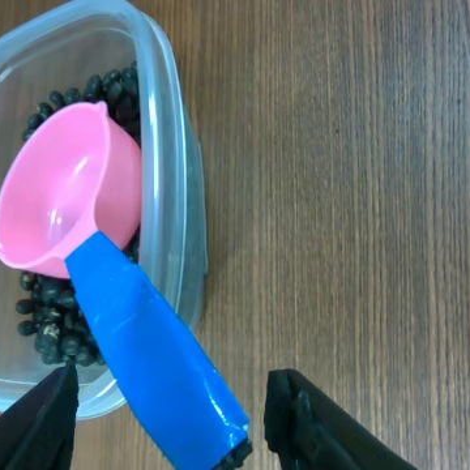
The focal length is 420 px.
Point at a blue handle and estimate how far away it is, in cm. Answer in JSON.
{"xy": [184, 404], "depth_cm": 9.7}
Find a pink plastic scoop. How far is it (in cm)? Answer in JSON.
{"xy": [71, 191], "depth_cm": 19.3}
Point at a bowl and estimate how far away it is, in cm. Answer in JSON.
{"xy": [85, 39], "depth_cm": 18.0}
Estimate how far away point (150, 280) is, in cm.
12.1
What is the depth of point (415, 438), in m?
0.151
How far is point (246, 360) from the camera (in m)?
0.185
